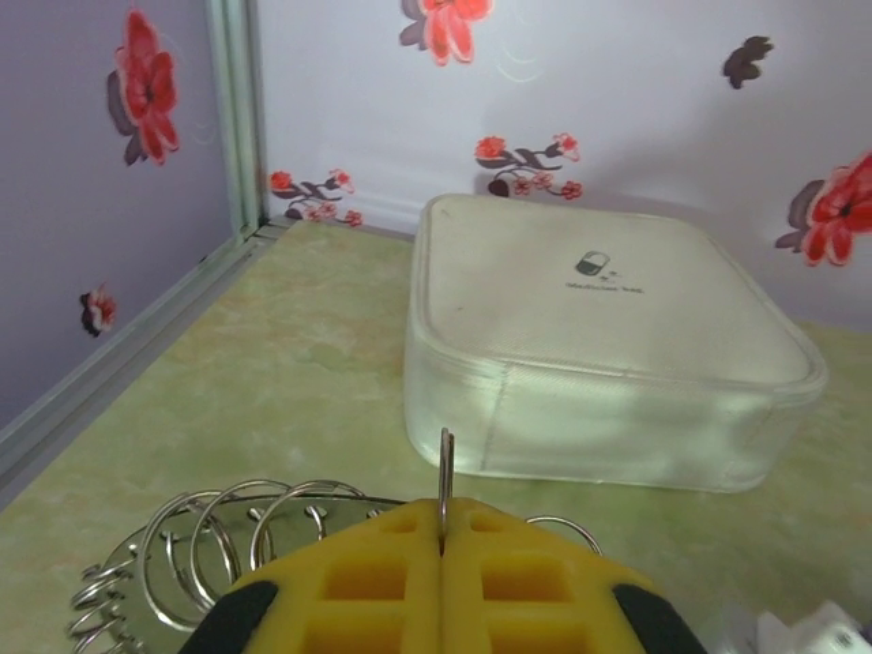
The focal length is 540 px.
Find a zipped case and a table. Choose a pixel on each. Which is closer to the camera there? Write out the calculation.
Zipped case: at (598, 339), depth ≈ 31.7 cm
Table: at (300, 369), depth ≈ 40.1 cm
Compare the depths: 31.7 < 40.1
Closer to the camera: zipped case
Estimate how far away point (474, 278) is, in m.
0.354
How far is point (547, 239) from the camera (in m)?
0.413
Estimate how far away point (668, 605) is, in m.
0.061
